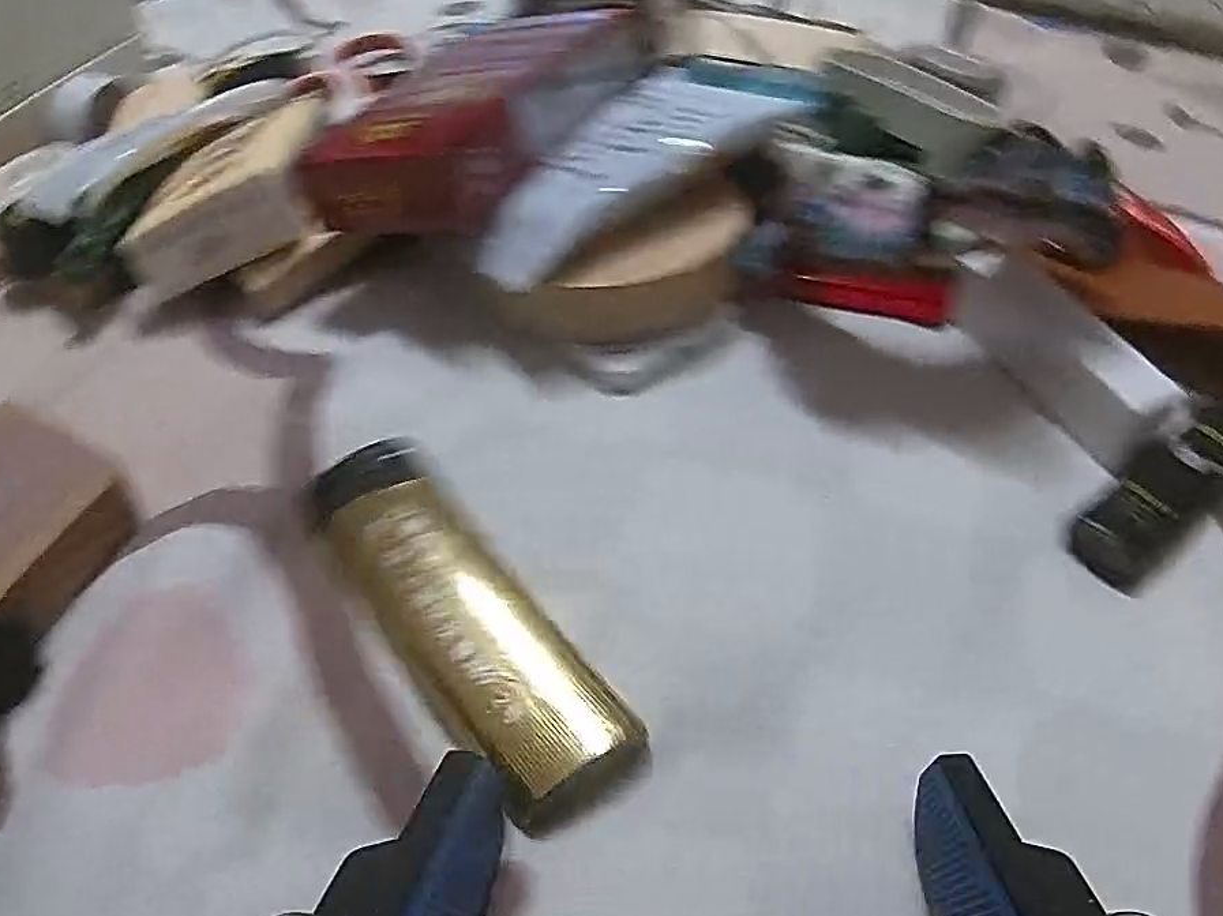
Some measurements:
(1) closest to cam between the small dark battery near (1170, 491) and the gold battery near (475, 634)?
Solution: the gold battery
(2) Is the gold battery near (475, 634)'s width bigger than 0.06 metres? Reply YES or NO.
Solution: NO
